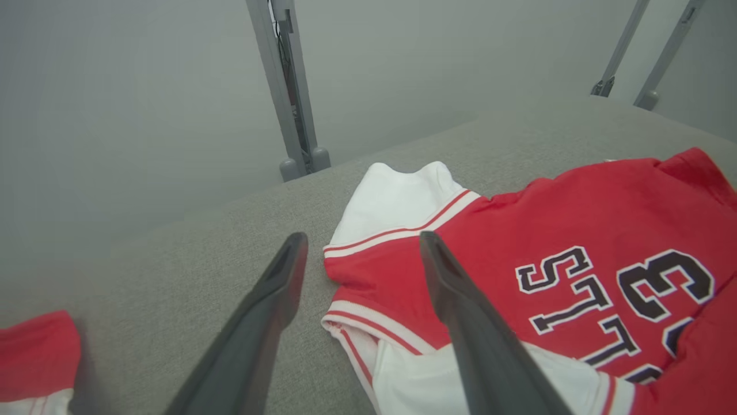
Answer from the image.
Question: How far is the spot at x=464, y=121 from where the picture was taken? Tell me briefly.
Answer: 765 mm, roughly.

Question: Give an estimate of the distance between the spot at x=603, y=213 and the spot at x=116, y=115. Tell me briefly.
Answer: The distance is about 653 mm.

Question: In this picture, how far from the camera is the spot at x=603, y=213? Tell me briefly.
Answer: Approximately 243 mm.

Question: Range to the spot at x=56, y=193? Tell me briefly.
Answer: Somewhere near 454 mm.

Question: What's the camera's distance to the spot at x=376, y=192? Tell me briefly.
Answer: That's 279 mm.

